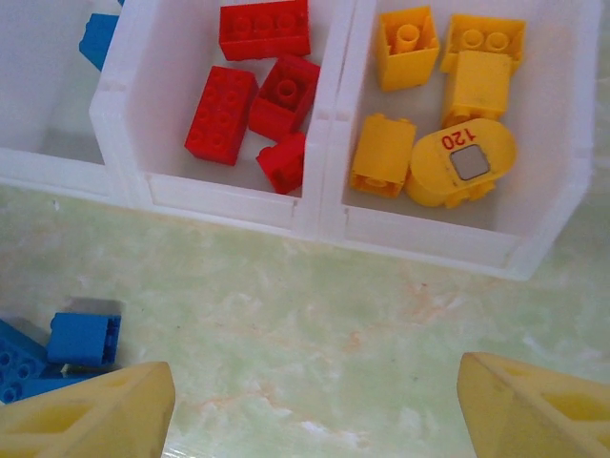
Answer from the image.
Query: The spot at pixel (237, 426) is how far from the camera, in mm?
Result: 234
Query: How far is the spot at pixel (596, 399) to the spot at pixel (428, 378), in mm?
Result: 172
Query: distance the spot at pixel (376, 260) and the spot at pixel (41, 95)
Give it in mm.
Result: 281
